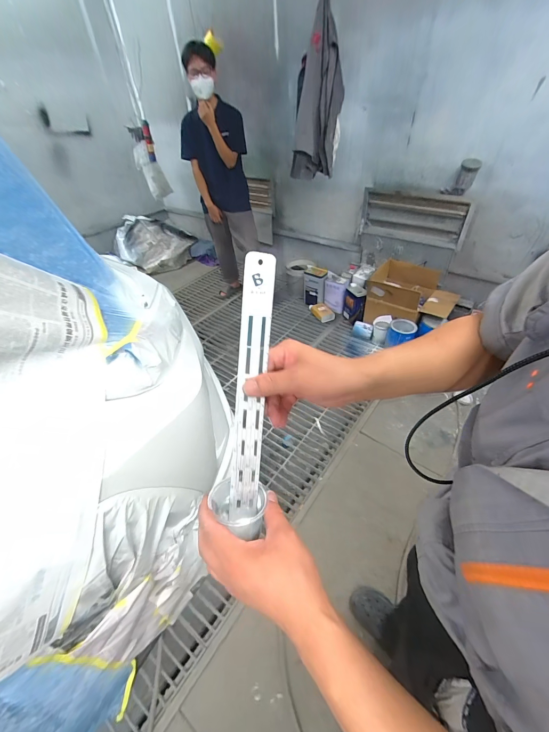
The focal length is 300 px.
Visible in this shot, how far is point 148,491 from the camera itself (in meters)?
0.688

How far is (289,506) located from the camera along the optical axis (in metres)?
1.369

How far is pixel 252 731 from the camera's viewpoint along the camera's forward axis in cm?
88.9

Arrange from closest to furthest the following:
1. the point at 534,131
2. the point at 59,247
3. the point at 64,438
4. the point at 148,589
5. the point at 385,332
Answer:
the point at 64,438, the point at 59,247, the point at 148,589, the point at 534,131, the point at 385,332

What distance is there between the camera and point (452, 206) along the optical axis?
1.651 m

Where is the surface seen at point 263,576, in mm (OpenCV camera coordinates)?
(-10, 193, 276)

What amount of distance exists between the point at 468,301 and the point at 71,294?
2.127 metres

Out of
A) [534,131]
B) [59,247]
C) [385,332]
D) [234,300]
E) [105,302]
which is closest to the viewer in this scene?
[59,247]

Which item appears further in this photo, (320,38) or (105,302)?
(320,38)

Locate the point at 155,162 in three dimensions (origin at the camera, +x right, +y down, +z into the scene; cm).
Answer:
(-90.1, -154.5, 229.3)

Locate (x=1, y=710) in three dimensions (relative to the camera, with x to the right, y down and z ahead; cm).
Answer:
(-52.5, 66.2, 58.0)

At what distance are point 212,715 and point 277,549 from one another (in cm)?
108.9

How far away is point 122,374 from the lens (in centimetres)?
64.5

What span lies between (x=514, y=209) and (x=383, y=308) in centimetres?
80.2

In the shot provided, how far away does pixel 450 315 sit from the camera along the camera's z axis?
6.205ft

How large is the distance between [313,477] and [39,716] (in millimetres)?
1089

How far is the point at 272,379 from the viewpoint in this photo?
0.326m

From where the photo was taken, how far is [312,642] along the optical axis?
0.817ft

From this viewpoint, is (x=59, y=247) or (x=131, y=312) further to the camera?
(x=131, y=312)

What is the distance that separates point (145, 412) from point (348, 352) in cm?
164.1

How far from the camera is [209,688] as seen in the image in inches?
37.33

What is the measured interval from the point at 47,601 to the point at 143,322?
0.585 metres

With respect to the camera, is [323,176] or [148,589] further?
[323,176]
